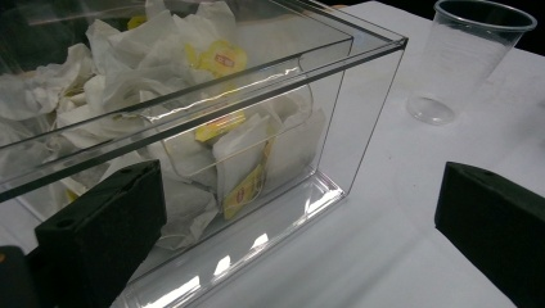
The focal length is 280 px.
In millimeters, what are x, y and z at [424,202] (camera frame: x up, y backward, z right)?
(-35, -200, 110)

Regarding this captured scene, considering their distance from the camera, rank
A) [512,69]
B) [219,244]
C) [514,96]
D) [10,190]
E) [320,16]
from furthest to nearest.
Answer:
1. [512,69]
2. [514,96]
3. [219,244]
4. [320,16]
5. [10,190]

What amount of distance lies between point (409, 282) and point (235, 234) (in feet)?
0.346

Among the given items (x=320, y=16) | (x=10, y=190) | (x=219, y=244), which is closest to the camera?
(x=10, y=190)

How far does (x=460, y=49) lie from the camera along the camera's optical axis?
218 mm

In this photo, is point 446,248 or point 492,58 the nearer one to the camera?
point 446,248

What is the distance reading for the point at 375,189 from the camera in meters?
0.207

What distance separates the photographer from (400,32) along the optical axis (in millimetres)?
434

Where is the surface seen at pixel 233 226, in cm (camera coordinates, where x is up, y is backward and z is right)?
(-4.6, -17.9, -2.5)

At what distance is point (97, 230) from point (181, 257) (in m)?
0.114

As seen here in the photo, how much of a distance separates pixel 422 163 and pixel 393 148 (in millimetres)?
25

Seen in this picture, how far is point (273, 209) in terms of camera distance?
0.189m

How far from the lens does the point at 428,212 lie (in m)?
0.194

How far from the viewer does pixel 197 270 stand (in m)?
0.158

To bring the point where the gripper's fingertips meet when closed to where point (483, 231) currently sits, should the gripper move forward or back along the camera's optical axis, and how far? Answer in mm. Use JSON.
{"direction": "back", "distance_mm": 40}

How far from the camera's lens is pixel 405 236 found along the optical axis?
0.590ft

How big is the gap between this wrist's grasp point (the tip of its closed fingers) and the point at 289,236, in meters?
0.077

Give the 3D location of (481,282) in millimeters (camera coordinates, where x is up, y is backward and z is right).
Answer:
(-75, -161, 122)

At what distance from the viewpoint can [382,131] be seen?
25.5 cm

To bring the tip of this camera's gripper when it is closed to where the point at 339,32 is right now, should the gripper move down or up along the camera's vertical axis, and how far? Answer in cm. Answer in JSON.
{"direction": "up", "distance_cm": 6.9}

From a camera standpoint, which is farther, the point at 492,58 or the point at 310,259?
the point at 492,58

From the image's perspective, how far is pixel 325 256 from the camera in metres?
0.168

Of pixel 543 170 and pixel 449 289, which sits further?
pixel 543 170

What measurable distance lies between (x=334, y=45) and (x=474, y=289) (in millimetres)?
158

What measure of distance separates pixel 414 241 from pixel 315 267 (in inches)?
2.68

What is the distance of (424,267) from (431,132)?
13.9 cm

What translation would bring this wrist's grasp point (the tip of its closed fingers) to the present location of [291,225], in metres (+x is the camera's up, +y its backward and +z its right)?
(-0.039, -0.068, 0.002)
